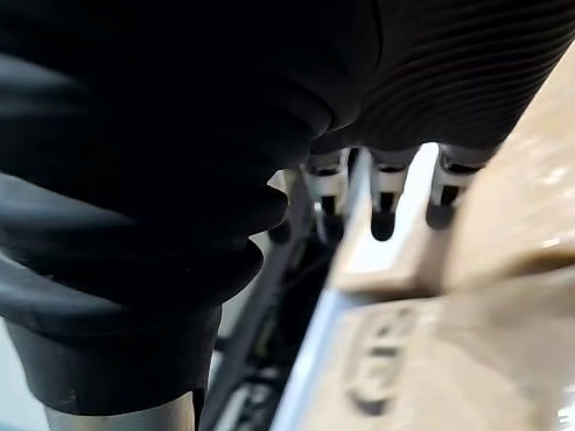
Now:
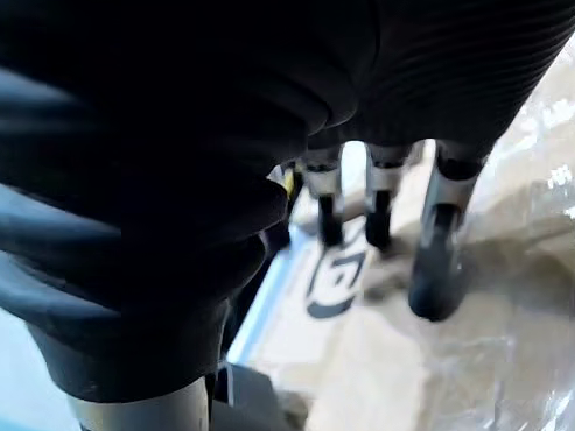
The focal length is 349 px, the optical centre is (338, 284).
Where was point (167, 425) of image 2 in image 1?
on the gripper
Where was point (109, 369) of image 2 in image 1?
on the gripper
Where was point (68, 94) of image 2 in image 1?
on the gripper
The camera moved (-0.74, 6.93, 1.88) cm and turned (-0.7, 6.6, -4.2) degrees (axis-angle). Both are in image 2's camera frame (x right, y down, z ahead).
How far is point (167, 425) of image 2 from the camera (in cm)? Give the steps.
In image 1: it moves with the camera, so can't triangulate
Depth ~ 7.1 cm
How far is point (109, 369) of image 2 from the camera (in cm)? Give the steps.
In image 1: it moves with the camera, so can't triangulate
Depth ~ 5.7 cm
